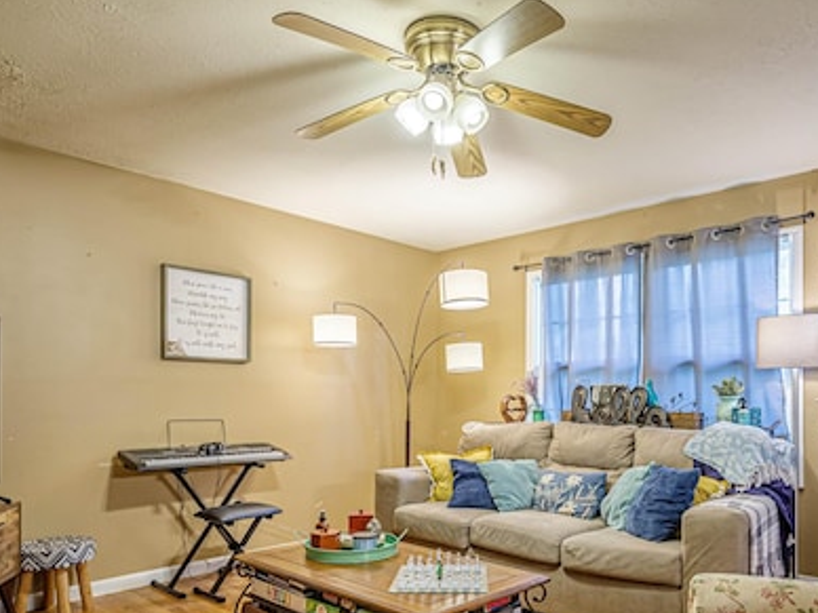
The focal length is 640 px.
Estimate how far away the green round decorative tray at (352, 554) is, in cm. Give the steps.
Edges: (305, 556), (398, 546)
Actual span ~ 37.2 cm
Apparent span = sqrt((398 - 305)**2 + (556 - 546)**2) = 94 px
Depth = focal length * actual span / apparent span = 640 * 37.2 / 94 = 253.3 cm
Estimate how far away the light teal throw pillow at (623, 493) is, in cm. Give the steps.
Edges: (640, 465), (610, 528)
Actual span ~ 35.4 cm
Apparent span = sqrt((640 - 610)**2 + (528 - 465)**2) = 70 px
Depth = focal length * actual span / apparent span = 640 * 35.4 / 70 = 323.7 cm
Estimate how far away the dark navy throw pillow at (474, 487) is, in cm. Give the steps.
Edges: (471, 461), (471, 509)
Actual span ~ 28.1 cm
Apparent span = 509 - 461 = 48 px
Depth = focal length * actual span / apparent span = 640 * 28.1 / 48 = 374.7 cm
